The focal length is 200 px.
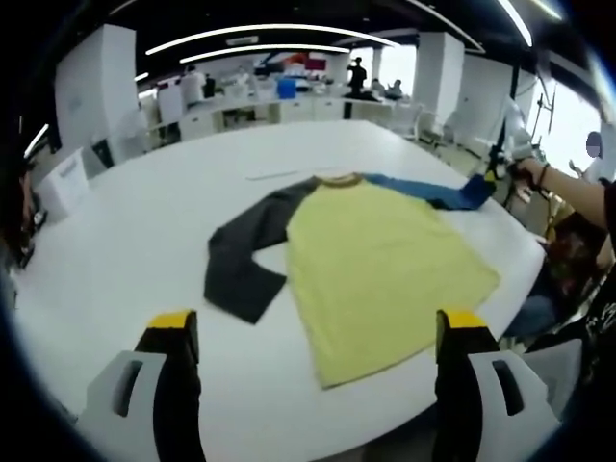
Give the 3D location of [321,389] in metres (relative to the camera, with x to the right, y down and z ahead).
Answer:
(0.007, 0.178, 0.173)

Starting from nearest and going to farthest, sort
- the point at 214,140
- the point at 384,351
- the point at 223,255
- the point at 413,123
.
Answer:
the point at 384,351 < the point at 223,255 < the point at 214,140 < the point at 413,123

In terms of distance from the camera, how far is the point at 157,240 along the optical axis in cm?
33.1

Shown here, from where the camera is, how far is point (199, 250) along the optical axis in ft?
1.05

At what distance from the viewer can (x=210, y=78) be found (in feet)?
13.62

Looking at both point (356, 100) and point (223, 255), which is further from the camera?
point (356, 100)

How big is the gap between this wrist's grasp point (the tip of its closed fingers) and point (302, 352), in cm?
12.8

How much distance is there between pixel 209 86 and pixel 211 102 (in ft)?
10.83

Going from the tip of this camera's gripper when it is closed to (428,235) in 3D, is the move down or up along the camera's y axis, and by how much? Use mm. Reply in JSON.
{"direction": "up", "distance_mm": 35}

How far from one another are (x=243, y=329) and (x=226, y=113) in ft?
15.13

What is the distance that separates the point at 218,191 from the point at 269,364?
0.41 metres

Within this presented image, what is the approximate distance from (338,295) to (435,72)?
463.2 cm

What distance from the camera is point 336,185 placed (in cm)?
47.4

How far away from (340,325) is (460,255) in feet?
0.90

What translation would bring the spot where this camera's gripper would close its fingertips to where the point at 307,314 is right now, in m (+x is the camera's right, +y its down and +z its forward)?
(-0.008, 0.061, 0.122)

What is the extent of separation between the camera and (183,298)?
0.24 m

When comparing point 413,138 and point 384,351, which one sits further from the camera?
point 413,138

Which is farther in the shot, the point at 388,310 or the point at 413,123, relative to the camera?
the point at 413,123

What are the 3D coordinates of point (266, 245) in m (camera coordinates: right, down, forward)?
(-0.083, 0.031, 0.335)

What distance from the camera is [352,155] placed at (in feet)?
2.14

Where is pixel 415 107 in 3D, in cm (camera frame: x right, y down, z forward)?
(124.7, -150.3, 202.1)

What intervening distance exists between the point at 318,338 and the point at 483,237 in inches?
17.05

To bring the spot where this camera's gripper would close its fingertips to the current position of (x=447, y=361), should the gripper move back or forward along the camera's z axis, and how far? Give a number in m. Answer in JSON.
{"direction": "back", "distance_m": 0.063}

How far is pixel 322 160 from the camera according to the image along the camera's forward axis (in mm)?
604

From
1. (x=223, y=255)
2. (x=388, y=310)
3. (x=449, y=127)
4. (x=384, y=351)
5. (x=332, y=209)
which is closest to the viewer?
(x=384, y=351)

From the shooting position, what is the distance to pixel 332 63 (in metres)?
4.34

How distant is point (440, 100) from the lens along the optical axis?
114.98 inches
